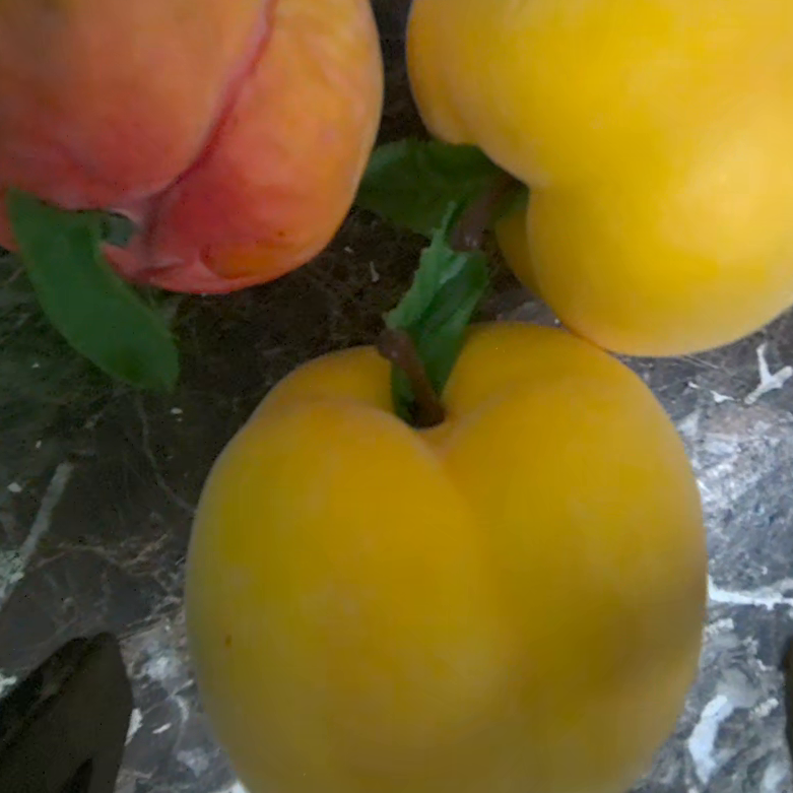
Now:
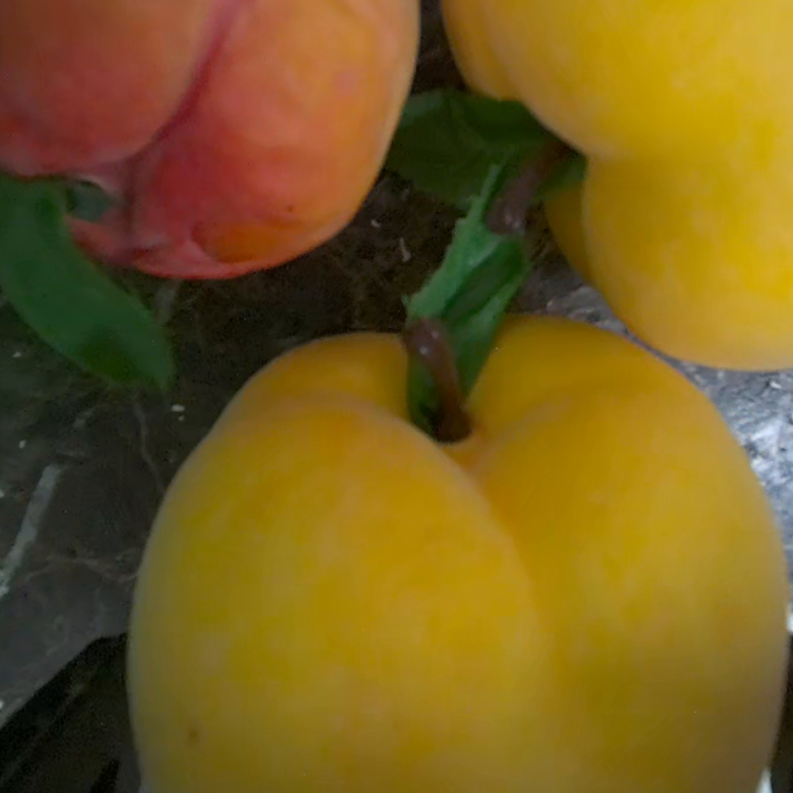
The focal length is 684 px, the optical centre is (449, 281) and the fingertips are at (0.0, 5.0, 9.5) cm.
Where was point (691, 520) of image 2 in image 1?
[625, 486]
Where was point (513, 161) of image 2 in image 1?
[468, 196]
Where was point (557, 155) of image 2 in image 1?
[505, 189]
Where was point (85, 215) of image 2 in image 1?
[115, 241]
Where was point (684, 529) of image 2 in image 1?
[619, 494]
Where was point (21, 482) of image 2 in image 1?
[37, 478]
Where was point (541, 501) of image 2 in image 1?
[498, 472]
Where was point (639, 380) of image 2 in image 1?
[578, 369]
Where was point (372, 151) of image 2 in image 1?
[345, 189]
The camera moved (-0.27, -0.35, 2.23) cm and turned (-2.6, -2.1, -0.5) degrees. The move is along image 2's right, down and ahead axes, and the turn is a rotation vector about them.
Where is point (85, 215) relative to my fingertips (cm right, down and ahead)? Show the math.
Match in image 1: (115, 241)
Lens distortion: small
Corrected for the turn = (115, 241) rotated by (2.6, 2.1, 0.5) degrees = (145, 208)
Shift in x = 145 - 85 = 60 px
Pixels from centre = 145 - 449 = -304 px
Depth = (focal length × move right - pixels from centre × move ahead) / shift = (684 × (-0.27) - (-304) × 2.23) / 60 = (-184.68 - (-677.92)) / 60 = 493.24 / 60 = 8.2 cm
Right of the camera = (x - centre x) × depth / focal length = (85 - 449) × 8.2 / 684 = -4.4 cm
Down from the camera = (y - centre y) × depth / focal length = (215 - 281) × 8.2 / 684 = -0.8 cm
Offset = (right, down, depth) - fingertips = (-4.4, -0.8, 8.2) - (0.0, 5.0, 9.5) = (-4.4, -5.8, -1.3) cm
Is that point where the fingertips would close? no
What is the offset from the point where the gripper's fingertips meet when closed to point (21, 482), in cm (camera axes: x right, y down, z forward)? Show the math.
Match in image 1: (37, 478)
Lens distortion: small
Corrected for the turn = (37, 478) rotated by (2.6, 2.1, 0.5) degrees = (73, 438)
Shift in x = 73 - 21 = 52 px
Pixels from centre = 73 - 449 = -376 px
Depth = (focal length × move right - pixels from centre × move ahead) / shift = (684 × (-0.27) - (-376) × 2.23) / 52 = (-184.68 - (-838.48)) / 52 = 653.8 / 52 = 12.6 cm
Right of the camera ≈ -7.9 cm
Down from the camera ≈ 3.5 cm
Offset = (right, down, depth) - fingertips = (-7.9, 3.5, 12.6) - (0.0, 5.0, 9.5) = (-7.9, -1.5, 3.1) cm
Is that point where the fingertips would close? no
